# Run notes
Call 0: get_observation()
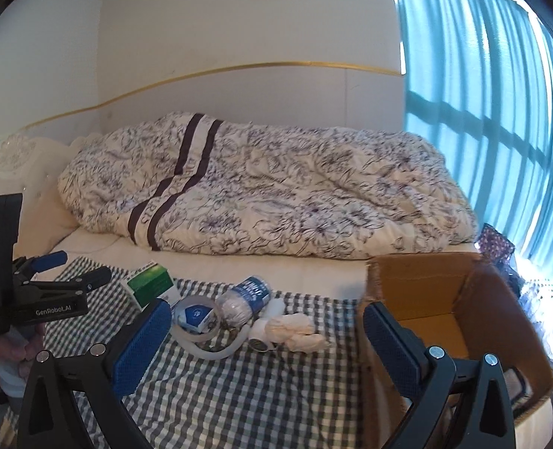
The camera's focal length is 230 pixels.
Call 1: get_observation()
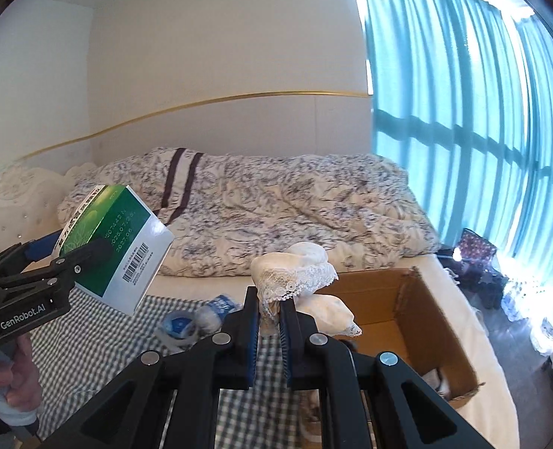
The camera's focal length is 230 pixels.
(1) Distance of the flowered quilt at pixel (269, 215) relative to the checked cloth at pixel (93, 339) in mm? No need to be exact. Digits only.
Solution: 691
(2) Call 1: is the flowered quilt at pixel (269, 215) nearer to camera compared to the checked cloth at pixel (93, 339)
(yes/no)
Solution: No
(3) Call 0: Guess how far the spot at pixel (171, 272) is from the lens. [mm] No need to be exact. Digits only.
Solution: 504
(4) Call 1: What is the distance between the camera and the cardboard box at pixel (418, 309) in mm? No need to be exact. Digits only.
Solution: 335
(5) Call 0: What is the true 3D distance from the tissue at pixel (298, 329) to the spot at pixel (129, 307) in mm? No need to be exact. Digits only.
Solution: 350
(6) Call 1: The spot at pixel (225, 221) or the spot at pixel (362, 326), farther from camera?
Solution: spot at pixel (225, 221)
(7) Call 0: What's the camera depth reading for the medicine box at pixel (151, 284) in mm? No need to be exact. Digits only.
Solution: 358
